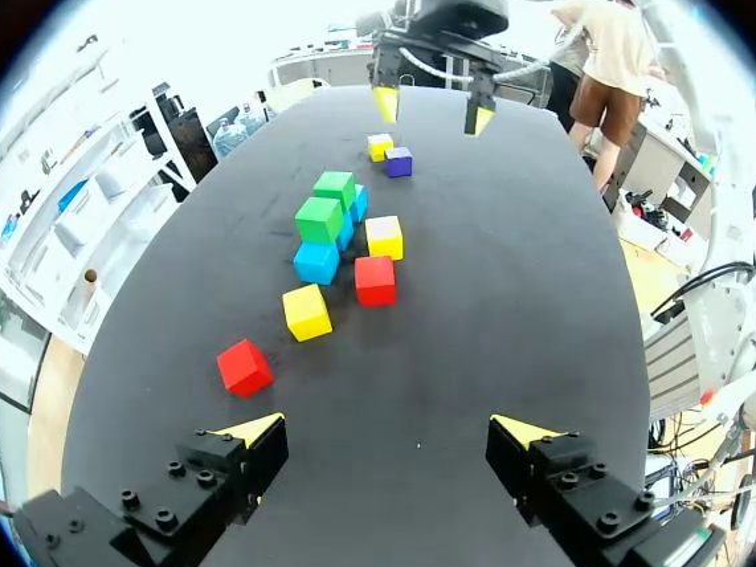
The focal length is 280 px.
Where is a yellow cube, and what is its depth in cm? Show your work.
Position in the image: (307, 317)
Opposite edges: (297, 289), (313, 337)
Size in pixels = √((313 − 297)² + (337 − 289)²) = 51 px
Actual size ≈ 4.0 cm
Depth = focal length × actual size / size in pixels = 280 × 4.0 / 51 = 22.0 cm
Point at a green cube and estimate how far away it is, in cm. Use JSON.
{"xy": [318, 219], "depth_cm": 21.3}
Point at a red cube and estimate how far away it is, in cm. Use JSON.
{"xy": [245, 371], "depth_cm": 18.5}
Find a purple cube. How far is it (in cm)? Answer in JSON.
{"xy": [397, 158], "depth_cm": 30.4}
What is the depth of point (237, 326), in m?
0.236
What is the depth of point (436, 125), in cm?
41.7
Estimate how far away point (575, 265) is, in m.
0.251
